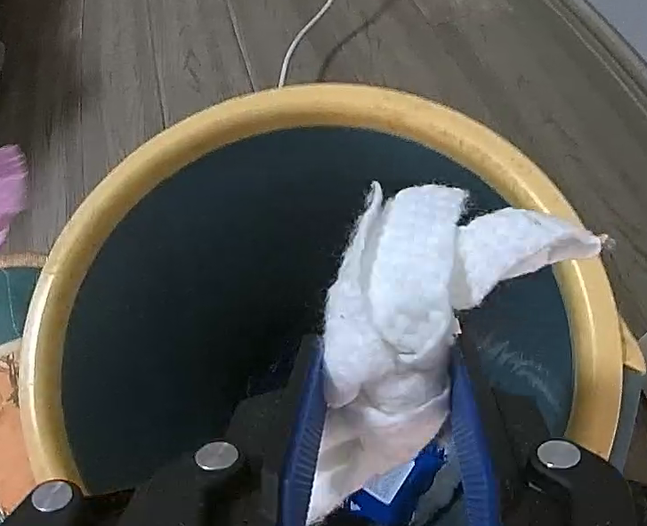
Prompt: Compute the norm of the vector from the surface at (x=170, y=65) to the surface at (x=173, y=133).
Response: 48.4 centimeters.

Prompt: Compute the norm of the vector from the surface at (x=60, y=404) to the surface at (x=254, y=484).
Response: 18.2 centimeters.

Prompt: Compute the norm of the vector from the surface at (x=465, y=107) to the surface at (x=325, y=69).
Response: 17.8 centimeters.

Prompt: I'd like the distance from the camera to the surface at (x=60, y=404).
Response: 22.2 centimeters.

